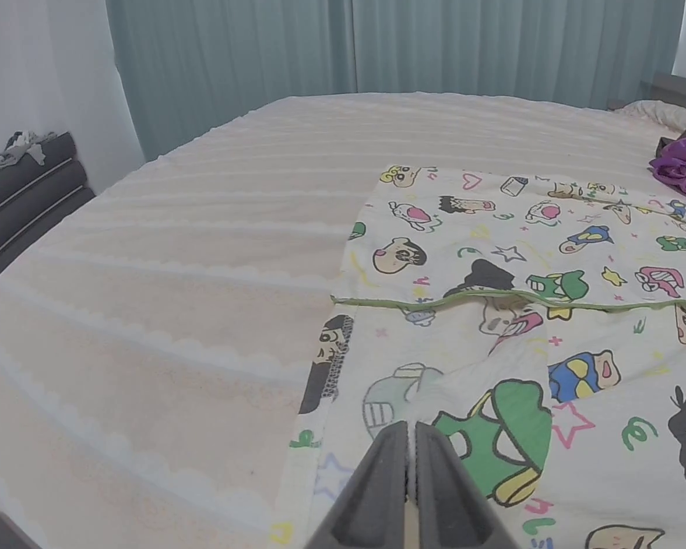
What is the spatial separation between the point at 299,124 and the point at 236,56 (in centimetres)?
117.6

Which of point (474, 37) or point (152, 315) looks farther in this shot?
point (474, 37)

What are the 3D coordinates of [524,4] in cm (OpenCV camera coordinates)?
(75.2, -125.6, 91.7)

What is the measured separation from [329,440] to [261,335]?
0.087 meters

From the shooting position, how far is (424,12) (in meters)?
1.086

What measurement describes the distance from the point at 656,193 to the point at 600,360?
390 mm

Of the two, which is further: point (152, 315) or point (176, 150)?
point (176, 150)

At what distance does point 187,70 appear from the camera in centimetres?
152.2

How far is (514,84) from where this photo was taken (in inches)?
45.78

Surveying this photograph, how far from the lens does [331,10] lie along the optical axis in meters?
1.178

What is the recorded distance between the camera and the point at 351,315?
0.641ft

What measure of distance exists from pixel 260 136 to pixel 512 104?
0.795 metres

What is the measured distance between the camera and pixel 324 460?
126mm

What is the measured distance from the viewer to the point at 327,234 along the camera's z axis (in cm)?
28.3

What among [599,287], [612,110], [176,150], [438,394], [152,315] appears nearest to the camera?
[438,394]

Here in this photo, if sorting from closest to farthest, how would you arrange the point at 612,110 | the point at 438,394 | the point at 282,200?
the point at 438,394, the point at 282,200, the point at 612,110

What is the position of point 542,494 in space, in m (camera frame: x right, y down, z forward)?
(0.068, 0.082, 0.079)

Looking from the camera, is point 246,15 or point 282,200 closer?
point 282,200

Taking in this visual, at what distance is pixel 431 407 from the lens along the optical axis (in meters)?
0.119

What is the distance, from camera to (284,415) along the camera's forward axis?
0.150m

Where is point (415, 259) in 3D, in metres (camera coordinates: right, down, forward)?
(0.056, -0.012, 0.231)

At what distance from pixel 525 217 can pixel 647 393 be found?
20.8 cm

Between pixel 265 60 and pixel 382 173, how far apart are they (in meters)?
1.527
